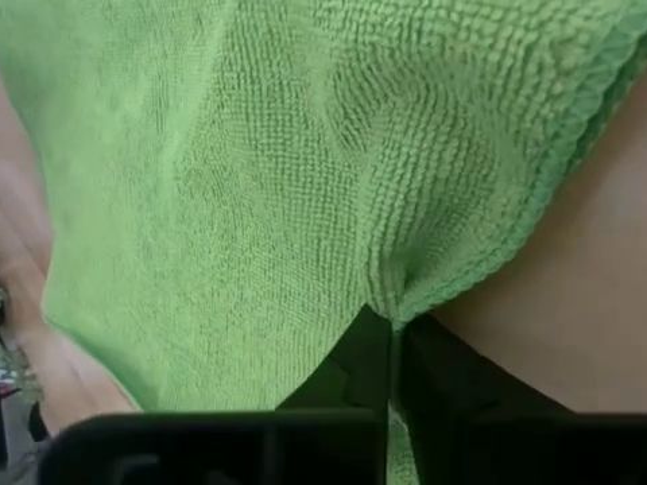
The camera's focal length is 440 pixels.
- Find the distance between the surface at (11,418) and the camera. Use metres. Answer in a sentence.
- Along the camera's viewing axis, the surface at (11,418) is 0.619 m out.
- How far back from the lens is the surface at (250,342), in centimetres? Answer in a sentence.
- From where the picture was taken, the surface at (250,342) is about 15.7 cm away.
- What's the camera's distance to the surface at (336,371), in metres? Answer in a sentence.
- From where the picture was taken, the surface at (336,371) is about 0.070 m away.
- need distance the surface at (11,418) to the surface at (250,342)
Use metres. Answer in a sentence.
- The surface at (250,342) lies at a distance from the surface at (11,418) of about 0.640 m.
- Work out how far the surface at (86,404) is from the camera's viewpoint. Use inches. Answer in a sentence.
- The estimated depth of the surface at (86,404) from the camera is 13.2 in.
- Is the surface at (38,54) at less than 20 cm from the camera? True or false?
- false
